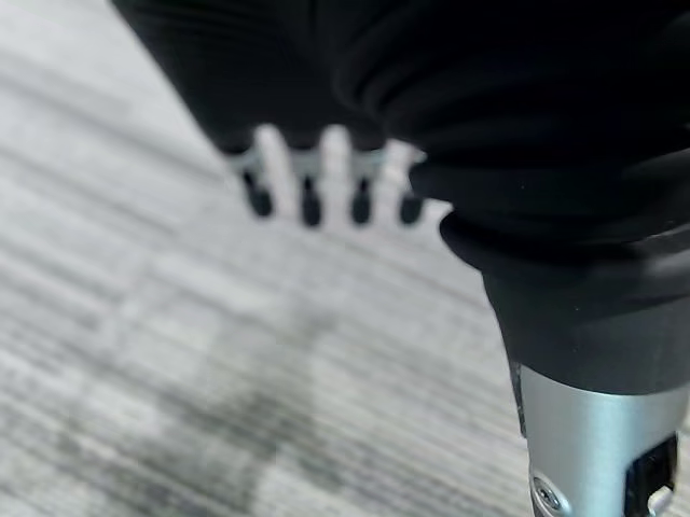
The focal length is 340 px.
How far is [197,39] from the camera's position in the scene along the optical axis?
0.246 feet

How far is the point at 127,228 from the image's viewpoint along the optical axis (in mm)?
311

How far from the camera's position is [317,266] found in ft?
1.07

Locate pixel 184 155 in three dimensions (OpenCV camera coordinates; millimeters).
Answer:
(-181, -133, 367)

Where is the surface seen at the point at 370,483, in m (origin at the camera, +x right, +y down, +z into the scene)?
(0.013, 0.147, 0.242)

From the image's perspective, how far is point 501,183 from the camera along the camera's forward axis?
61mm

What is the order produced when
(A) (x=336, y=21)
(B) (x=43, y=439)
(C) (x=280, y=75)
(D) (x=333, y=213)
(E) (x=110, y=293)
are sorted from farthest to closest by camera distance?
(D) (x=333, y=213)
(E) (x=110, y=293)
(B) (x=43, y=439)
(C) (x=280, y=75)
(A) (x=336, y=21)

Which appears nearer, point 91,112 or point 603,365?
point 603,365

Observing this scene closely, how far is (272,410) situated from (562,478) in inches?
8.12

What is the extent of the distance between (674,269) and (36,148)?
0.48 m

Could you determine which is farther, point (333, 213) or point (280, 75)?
point (333, 213)

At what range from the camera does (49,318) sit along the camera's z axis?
0.26 m

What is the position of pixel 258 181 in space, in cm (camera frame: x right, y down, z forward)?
(-4.1, -4.2, 14.7)

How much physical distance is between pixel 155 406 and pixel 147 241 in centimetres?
14.8

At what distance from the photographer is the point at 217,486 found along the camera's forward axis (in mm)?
227

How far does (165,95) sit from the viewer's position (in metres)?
0.41

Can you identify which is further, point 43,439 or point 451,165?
point 43,439

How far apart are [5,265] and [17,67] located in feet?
0.94

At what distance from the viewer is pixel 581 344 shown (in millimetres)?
72

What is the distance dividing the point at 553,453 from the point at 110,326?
0.30 metres

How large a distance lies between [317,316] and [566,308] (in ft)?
0.81

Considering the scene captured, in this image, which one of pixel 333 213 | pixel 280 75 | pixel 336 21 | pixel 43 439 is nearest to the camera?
pixel 336 21

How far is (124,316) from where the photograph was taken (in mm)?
272
